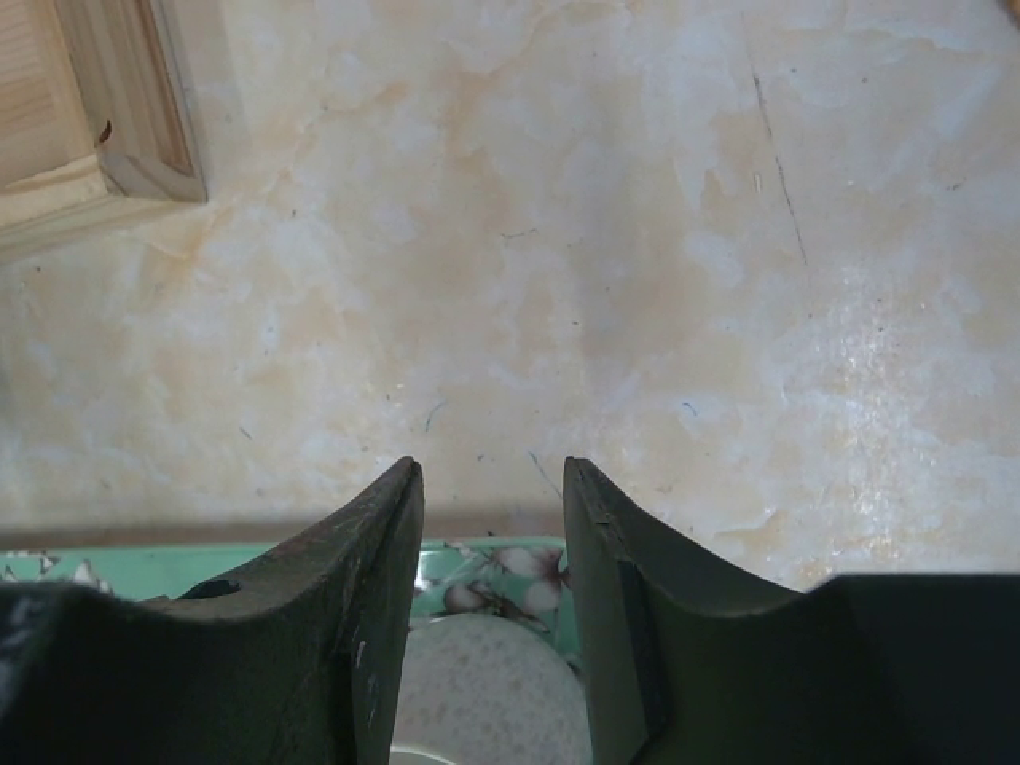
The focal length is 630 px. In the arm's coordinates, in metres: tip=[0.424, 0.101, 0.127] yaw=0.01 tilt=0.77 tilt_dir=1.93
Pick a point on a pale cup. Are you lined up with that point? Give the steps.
Pale cup: at (478, 702)
Spot straight below the gripper: (582, 397)
Offset right in the picture ~ -0.021 m
Offset up in the picture ~ -0.096 m
Picture right, in the arm's axes = (cos(yaw), sin(yaw)) = (cos(0.01), sin(0.01)) = (1.000, 0.010)
Picture up, in the arm's axes = (-sin(yaw), cos(yaw)) = (-0.010, 1.000)
Move = offset right * picture right + offset up * picture up = -0.021 * (1.000, 0.010) + (-0.096) * (-0.010, 1.000) = (-0.020, -0.096) m
Target = tip + move = (0.424, 0.101) + (-0.020, -0.096) = (0.404, 0.005) m
Length of the move = sqrt((-0.020)**2 + (-0.096)**2) = 0.098 m
Lined up (within 0.02 m)? 0.098 >= 0.02, so no
